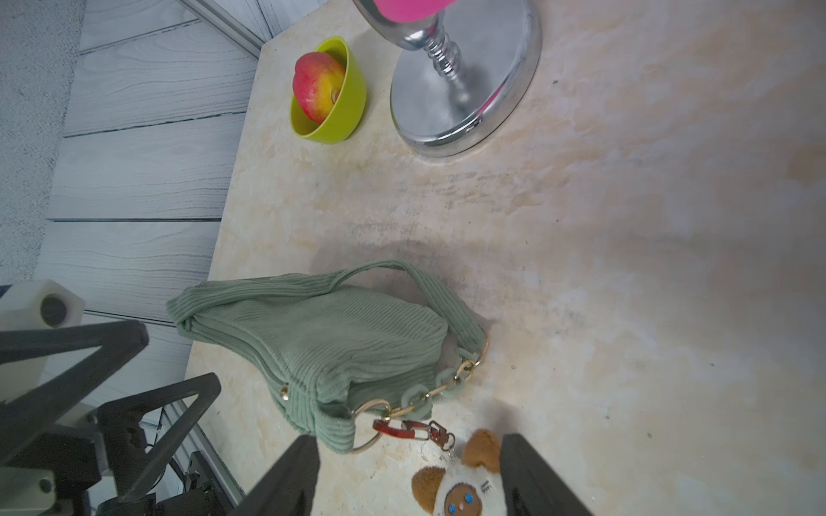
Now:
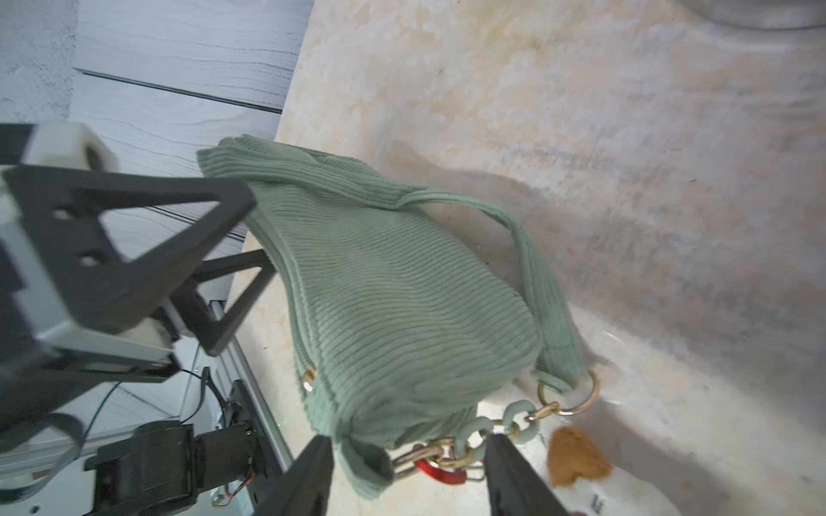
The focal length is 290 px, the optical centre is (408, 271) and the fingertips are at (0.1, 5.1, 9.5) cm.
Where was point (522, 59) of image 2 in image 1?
[354, 175]
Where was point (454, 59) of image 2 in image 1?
[323, 177]
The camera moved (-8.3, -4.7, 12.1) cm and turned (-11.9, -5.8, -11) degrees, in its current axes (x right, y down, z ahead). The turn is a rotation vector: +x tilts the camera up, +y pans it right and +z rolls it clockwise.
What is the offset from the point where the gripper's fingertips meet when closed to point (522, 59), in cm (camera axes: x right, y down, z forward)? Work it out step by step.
Same point in image 1: (354, 175)
Lens distortion: small
Corrected for the turn = (354, 175) rotated by (11.9, 5.8, 11) degrees = (407, 97)
Parallax in x = 407 - 522 = -115 px
Pixels from centre = 407 - 408 = -1 px
Depth = (focal length * move right - pixels from centre * move ahead) / parallax = (290 * (-8.3) - (-1) * 12.1) / (-115) = (-2407 - (-12.1)) / (-115) = -2394.9 / (-115) = 20.8 cm
Right of the camera: about 8.2 cm
Down from the camera: about -14.2 cm
Offset = (right, down, depth) - fingertips = (8.2, -14.2, 20.8) - (0.1, 5.1, 9.5) = (8.1, -19.3, 11.3) cm
Would closing now pinch that exact spot? no
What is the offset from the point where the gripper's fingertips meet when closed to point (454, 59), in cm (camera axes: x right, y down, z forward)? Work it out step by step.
Same point in image 1: (323, 177)
Lens distortion: small
Corrected for the turn = (323, 177) rotated by (11.9, 5.8, 11) degrees = (374, 94)
Parallax in x = 374 - 454 = -80 px
Pixels from centre = 374 - 408 = -34 px
Depth = (focal length * move right - pixels from centre * move ahead) / parallax = (290 * (-8.3) - (-34) * 12.1) / (-80) = (-2407 - (-411.4)) / (-80) = -1995.6 / (-80) = 24.9 cm
Right of the camera: about 4.0 cm
Down from the camera: about -17.0 cm
Offset = (right, down, depth) - fingertips = (4.0, -17.0, 24.9) - (0.1, 5.1, 9.5) = (3.9, -22.1, 15.4) cm
Would closing now pinch that exact spot? no
